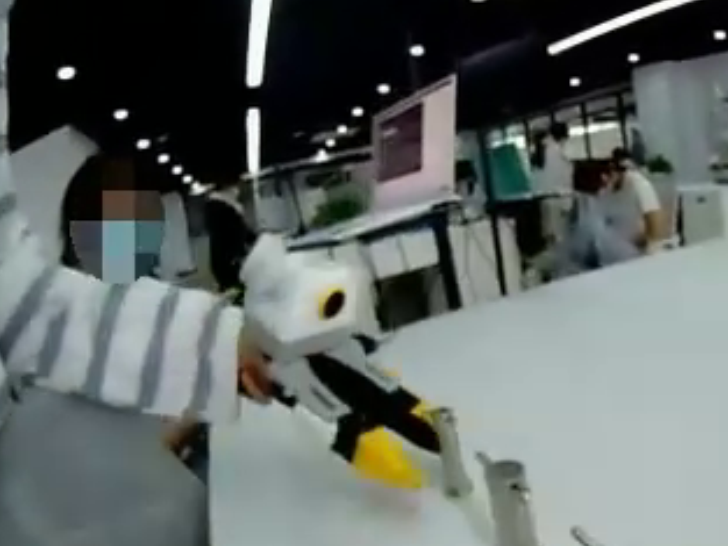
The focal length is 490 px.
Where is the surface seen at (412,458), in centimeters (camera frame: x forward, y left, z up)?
(36.5, -3.4, -14.4)

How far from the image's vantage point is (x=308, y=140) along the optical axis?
18.144ft

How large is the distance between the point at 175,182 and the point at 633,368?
5.616m

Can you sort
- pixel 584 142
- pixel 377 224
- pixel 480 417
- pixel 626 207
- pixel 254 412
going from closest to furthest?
pixel 480 417
pixel 254 412
pixel 377 224
pixel 626 207
pixel 584 142

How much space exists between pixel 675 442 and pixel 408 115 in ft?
2.973

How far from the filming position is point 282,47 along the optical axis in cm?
400.4

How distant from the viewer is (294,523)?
0.317m

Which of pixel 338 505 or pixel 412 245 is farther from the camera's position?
pixel 412 245

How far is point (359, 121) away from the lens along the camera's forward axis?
5.293 m

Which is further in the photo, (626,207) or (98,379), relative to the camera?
(626,207)

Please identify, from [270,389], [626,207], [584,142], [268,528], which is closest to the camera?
[268,528]

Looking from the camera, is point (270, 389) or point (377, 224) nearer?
point (270, 389)

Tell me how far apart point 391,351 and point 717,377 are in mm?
413

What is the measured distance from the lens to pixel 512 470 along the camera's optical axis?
205 mm

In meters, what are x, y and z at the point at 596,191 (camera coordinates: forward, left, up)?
(2.182, -1.087, 0.427)

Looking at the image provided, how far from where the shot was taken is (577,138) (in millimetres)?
5434

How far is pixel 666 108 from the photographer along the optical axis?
4.558 meters

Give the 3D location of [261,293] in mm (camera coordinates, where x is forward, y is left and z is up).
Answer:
(336, 71, -12)

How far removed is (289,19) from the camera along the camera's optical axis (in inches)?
140.77

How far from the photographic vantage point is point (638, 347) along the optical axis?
460 mm

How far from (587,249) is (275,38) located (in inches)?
122.47

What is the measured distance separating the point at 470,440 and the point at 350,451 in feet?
0.400

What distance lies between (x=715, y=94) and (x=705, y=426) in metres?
5.632
